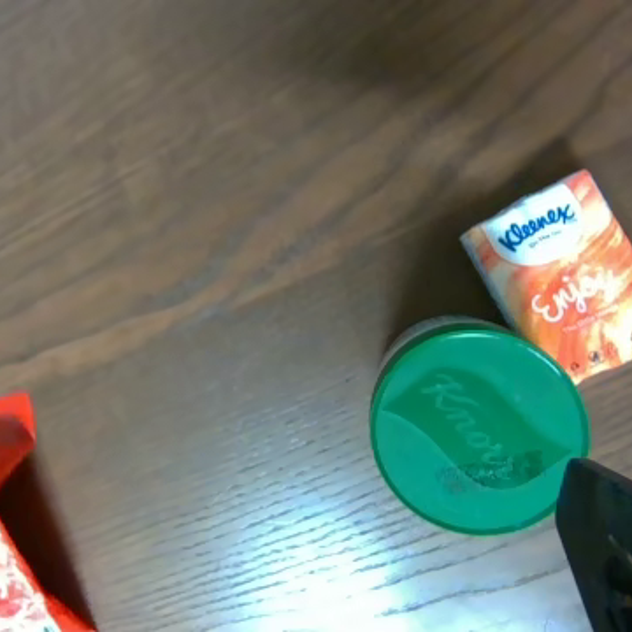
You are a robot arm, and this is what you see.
[request] What distance lies between the green cap and the tips of the gripper?
Options: 4.0 inches | 1.3 inches | 2.3 inches | 0.7 inches
[reply] 4.0 inches
[request] With respect to the gripper, is the orange Kleenex pack located on the left or on the right?
Options: left | right
[reply] right
[request] Estimate the camera's range to the orange Kleenex pack.
Options: 14.6 inches | 4.9 inches | 8.5 inches | 2.9 inches
[reply] 8.5 inches
